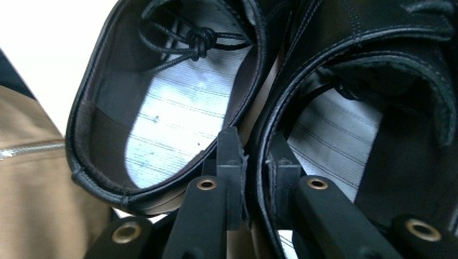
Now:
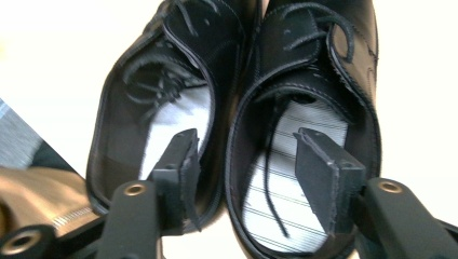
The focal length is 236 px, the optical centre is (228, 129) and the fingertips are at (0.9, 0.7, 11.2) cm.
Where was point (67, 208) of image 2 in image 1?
[18, 141]
